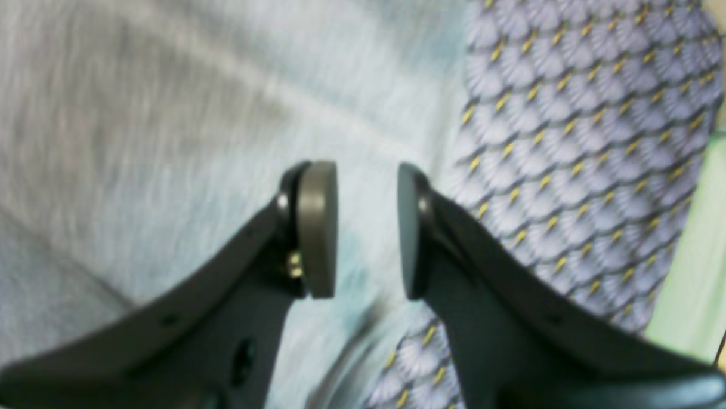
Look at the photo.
- nearest pick (point (82, 39), point (255, 397)): point (255, 397)
- nearest pick (point (149, 249), point (348, 152)): point (149, 249)
- nearest pick (point (565, 67), point (242, 116)): point (242, 116)
- range to point (226, 259): 7.4 centimeters
- Distance (point (226, 259), point (348, 152)): 10.0 centimeters
